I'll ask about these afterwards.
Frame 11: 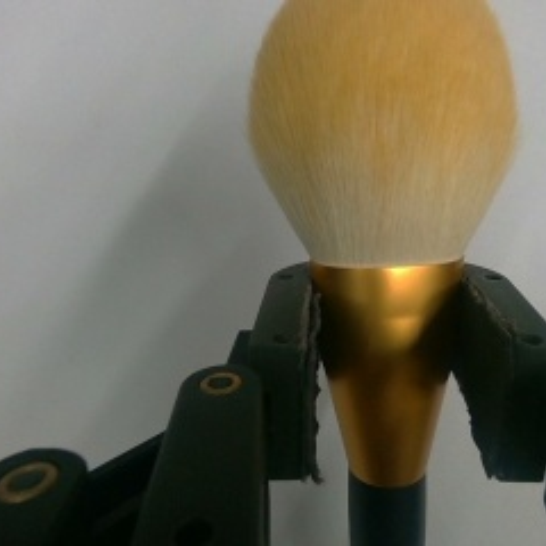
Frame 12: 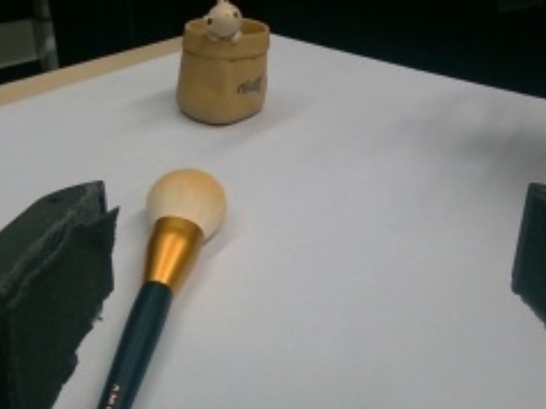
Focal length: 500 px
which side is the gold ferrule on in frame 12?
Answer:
Left
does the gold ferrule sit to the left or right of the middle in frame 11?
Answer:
Right
